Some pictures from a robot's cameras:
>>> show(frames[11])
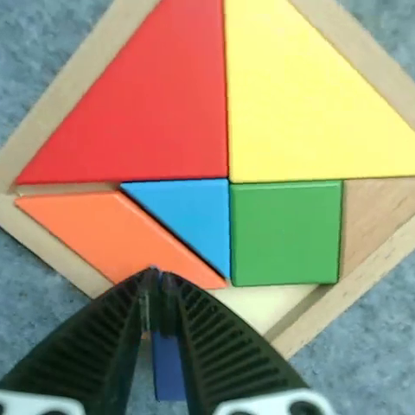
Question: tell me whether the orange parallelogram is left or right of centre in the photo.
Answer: left

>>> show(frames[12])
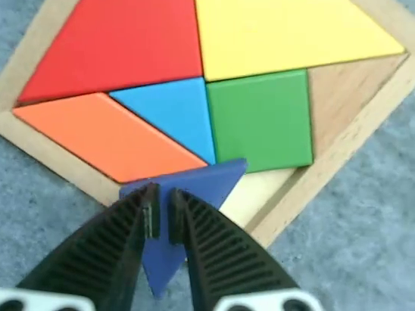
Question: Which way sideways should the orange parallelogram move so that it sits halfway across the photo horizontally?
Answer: right

